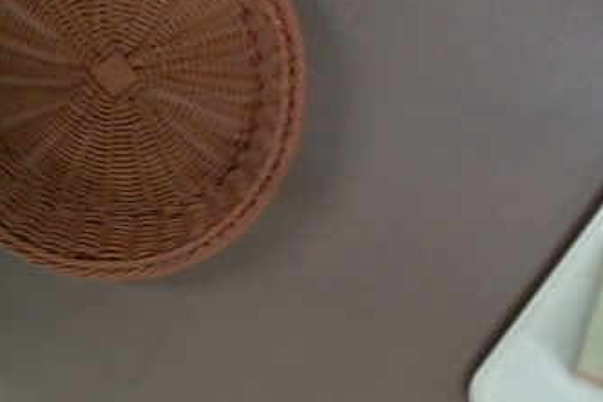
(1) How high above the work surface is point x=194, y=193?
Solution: 1.6cm.
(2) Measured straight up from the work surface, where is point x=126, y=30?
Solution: 1.8cm.
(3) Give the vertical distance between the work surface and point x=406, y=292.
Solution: 0.0cm.
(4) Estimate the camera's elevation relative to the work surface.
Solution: 53.1cm.
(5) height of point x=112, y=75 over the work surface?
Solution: 1.7cm.
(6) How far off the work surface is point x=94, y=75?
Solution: 1.5cm.
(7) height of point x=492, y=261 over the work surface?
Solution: 0.0cm.
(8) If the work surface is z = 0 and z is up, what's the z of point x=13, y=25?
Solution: 1.5cm.
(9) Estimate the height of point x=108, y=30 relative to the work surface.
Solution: 1.8cm.
